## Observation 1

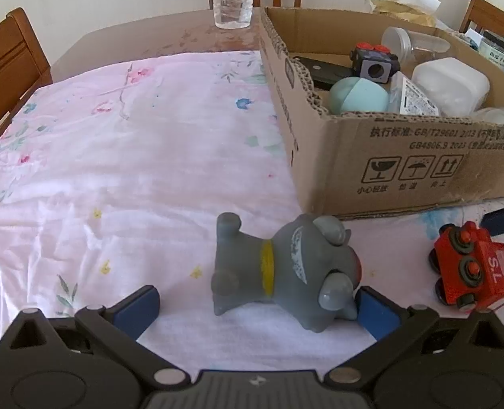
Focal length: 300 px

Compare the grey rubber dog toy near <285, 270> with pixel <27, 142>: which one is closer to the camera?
The grey rubber dog toy near <285, 270>.
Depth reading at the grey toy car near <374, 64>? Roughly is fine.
10 inches.
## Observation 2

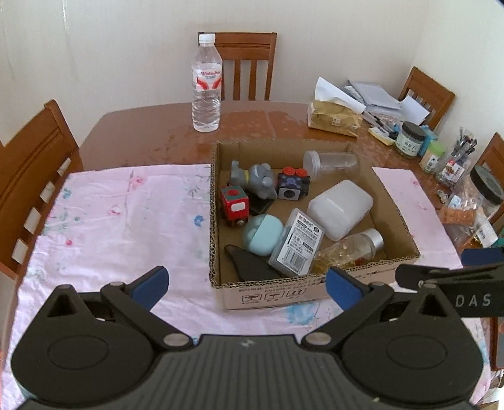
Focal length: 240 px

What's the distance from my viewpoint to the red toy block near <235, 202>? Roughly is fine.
12 inches.
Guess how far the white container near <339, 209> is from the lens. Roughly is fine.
12 inches.
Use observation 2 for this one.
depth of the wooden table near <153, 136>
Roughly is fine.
20 inches.
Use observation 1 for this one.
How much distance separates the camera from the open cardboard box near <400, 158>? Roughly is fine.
6 inches.
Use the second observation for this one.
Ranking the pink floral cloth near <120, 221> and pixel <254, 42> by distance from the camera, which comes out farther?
Pixel <254, 42>.
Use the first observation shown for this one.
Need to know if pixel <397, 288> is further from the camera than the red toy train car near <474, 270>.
Yes.
